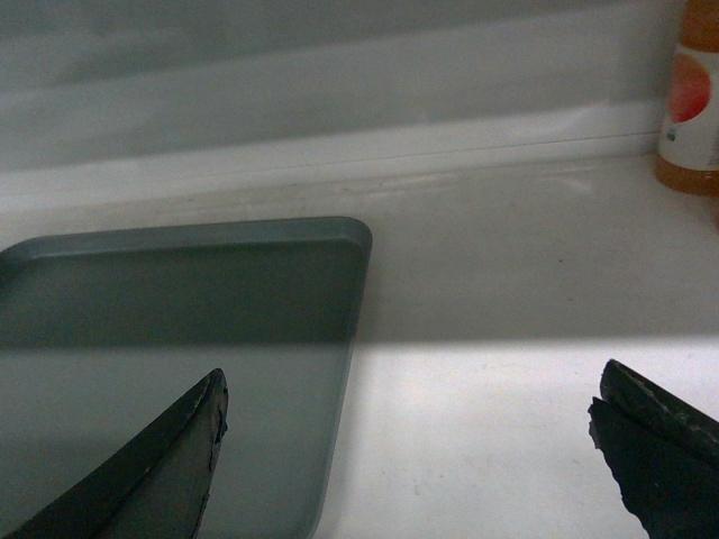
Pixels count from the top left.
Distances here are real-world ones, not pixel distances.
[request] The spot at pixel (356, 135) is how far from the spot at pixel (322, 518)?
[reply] about 31.0 centimeters
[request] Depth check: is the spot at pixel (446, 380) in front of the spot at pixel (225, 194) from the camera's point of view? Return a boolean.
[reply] true
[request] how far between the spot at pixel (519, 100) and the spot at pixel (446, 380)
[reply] about 25.0 centimeters
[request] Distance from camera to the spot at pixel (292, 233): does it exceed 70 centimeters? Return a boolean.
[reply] false
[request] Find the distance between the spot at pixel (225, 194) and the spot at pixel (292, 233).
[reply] about 12.5 centimeters
